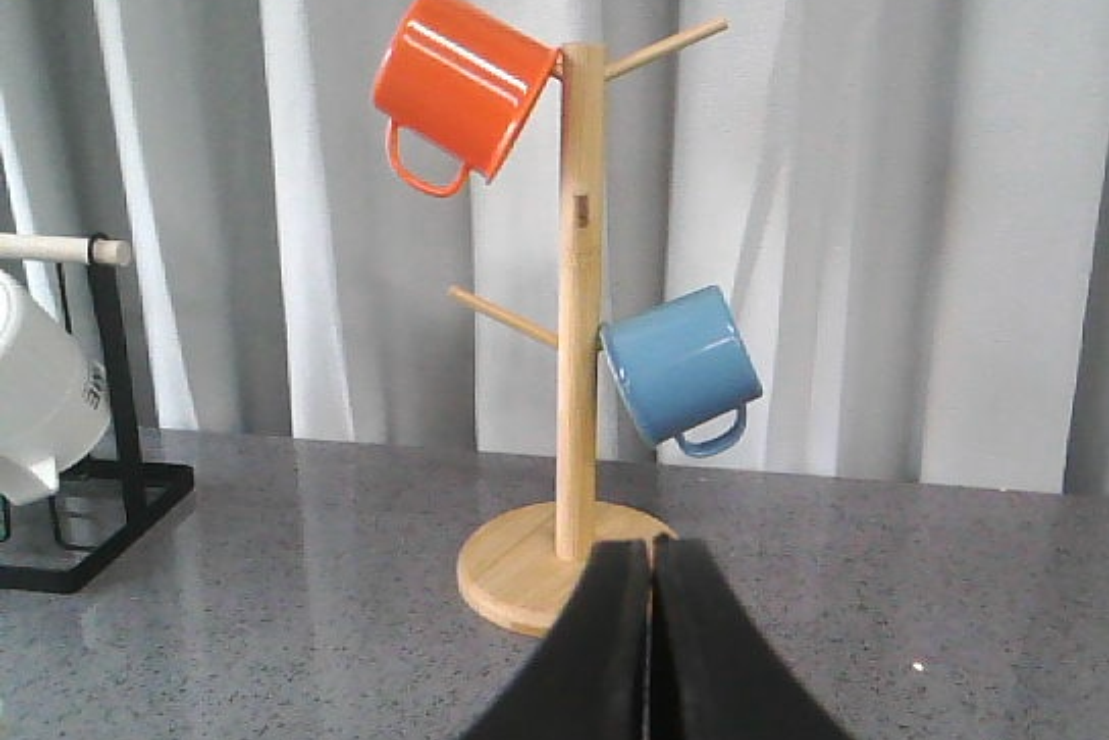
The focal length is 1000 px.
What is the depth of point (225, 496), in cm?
63.2
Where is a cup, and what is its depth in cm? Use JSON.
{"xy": [677, 357], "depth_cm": 49.7}
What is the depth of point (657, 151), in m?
0.642
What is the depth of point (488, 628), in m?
0.512
